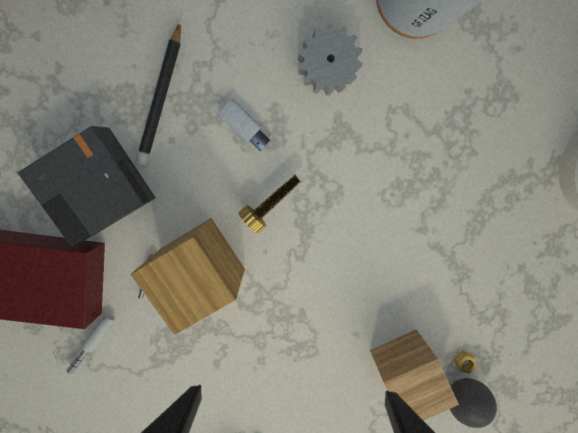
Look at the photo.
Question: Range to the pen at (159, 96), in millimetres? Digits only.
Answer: 281

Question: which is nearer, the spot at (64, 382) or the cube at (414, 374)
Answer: cube at (414, 374)

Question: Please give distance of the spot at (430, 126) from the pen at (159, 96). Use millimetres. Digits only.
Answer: 216

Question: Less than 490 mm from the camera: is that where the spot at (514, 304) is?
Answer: yes

